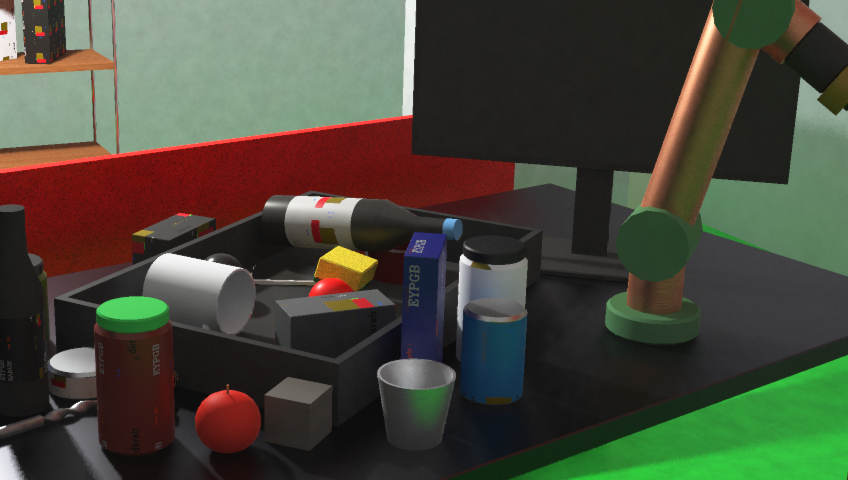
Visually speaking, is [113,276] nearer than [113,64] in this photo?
Yes

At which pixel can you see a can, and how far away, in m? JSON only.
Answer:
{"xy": [73, 374], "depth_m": 1.502}

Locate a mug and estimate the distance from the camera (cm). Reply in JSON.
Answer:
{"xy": [201, 292], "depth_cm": 165.8}

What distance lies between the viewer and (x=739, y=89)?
1.653 meters

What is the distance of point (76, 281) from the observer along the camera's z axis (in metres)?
1.903

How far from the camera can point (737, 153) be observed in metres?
1.970

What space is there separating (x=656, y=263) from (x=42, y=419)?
30.77 inches

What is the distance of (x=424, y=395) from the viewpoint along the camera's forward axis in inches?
54.80

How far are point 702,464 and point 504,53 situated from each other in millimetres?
1686

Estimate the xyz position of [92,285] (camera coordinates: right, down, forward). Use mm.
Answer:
(-415, 57, 1666)

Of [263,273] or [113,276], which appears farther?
[263,273]

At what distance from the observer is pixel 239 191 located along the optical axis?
2220 mm

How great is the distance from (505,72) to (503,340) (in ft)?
2.023

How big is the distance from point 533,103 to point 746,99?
1.027 ft

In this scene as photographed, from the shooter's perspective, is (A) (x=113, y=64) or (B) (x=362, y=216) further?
(A) (x=113, y=64)

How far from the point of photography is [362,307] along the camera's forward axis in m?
1.613

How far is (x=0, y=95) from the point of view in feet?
16.152

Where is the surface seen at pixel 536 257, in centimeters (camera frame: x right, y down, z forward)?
(16.6, 2.6, 195.9)

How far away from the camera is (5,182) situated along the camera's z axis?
1.956 m
